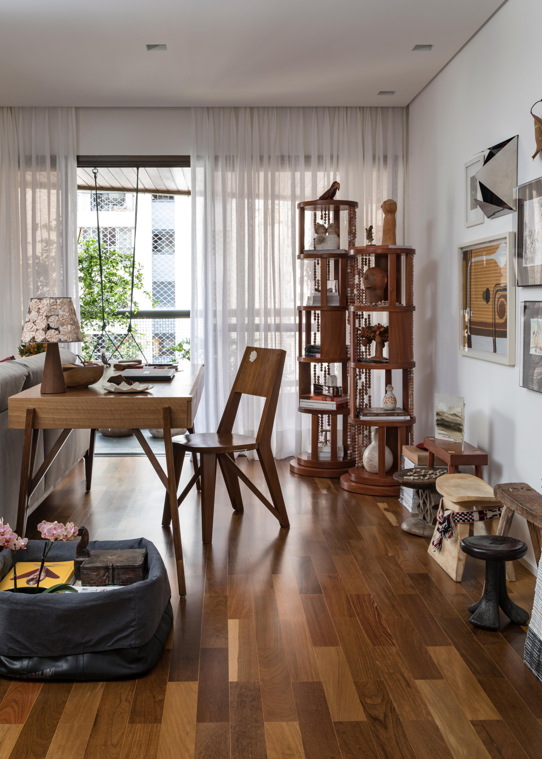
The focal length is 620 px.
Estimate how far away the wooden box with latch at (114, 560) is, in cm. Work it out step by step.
Opposite edges: (74, 558), (147, 558)
Real size ≈ 25.2 cm
Size in the image = 147 - 74 = 73 px
Depth = focal length · real size / size in the image = 620 · 25.2 / 73 = 214.0 cm
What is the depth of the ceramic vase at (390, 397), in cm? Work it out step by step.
Opposite edges: (389, 384), (389, 410)
Real size ≈ 17.3 cm
Size in the image = 410 - 384 = 26 px
Depth = focal length · real size / size in the image = 620 · 17.3 / 26 = 412.5 cm
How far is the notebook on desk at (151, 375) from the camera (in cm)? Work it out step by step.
Opposite edges: (121, 374), (174, 374)
Real size ≈ 26.1 cm
Size in the image = 174 - 121 = 53 px
Depth = focal length · real size / size in the image = 620 · 26.1 / 53 = 305.3 cm
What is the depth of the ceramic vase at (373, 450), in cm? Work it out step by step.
Opposite edges: (375, 427), (375, 473)
Real size ≈ 29.7 cm
Size in the image = 473 - 427 = 46 px
Depth = focal length · real size / size in the image = 620 · 29.7 / 46 = 400.3 cm
